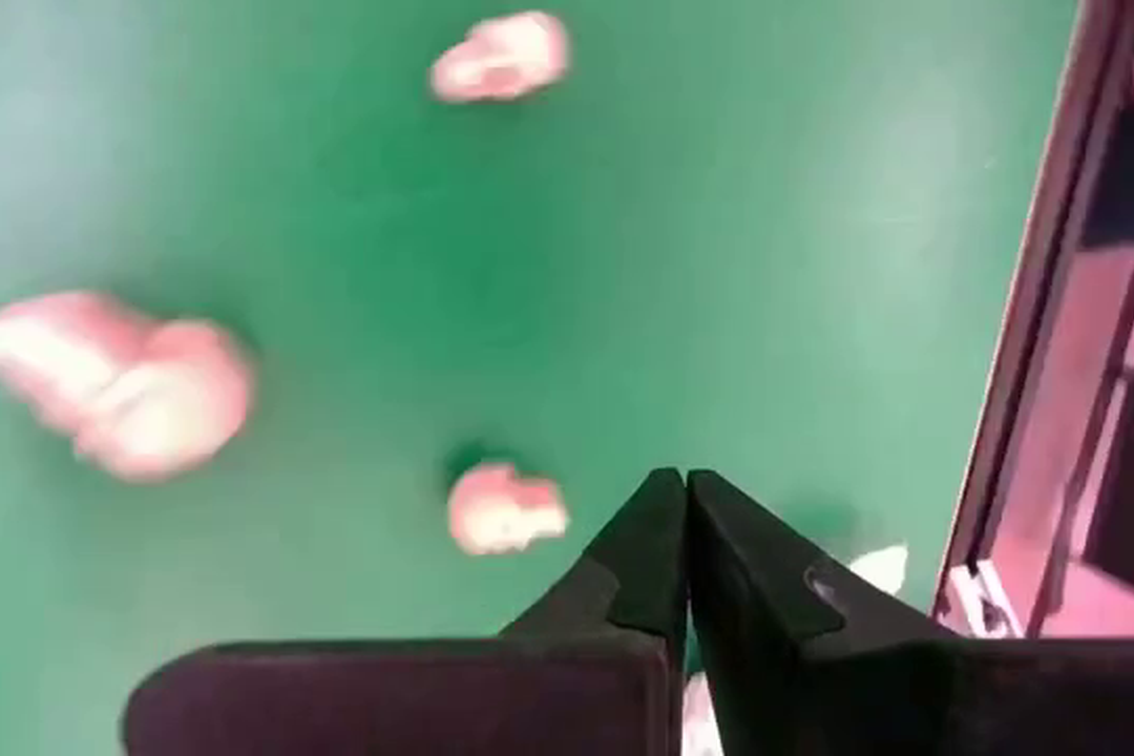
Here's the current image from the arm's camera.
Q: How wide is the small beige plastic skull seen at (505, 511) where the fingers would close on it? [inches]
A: I'd estimate 0.9 in.
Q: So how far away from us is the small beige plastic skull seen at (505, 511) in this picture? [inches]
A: Looks like 5.4 in.
